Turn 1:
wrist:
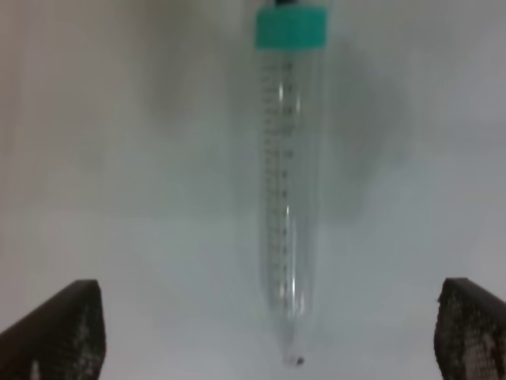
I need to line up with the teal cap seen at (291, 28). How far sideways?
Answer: Right: 0.011 meters
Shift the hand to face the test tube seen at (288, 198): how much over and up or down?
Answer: Right: 0.011 meters, up: 0.006 meters
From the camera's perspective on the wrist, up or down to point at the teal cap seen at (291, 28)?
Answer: Up
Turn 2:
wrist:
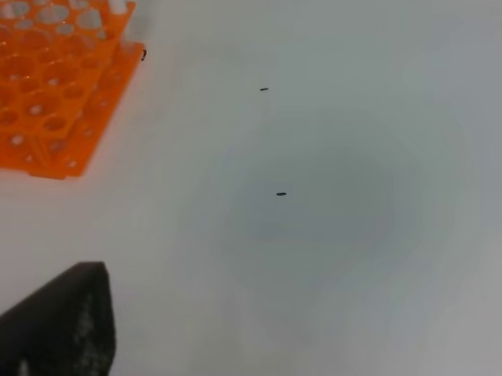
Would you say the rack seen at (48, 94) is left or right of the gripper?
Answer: Left
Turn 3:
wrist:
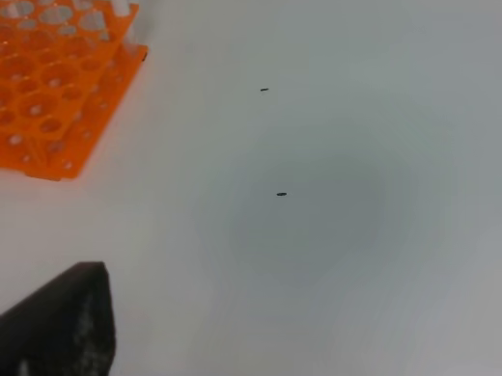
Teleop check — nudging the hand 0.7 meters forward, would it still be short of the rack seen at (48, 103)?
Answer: Nope
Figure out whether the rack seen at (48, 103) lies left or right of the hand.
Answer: Left
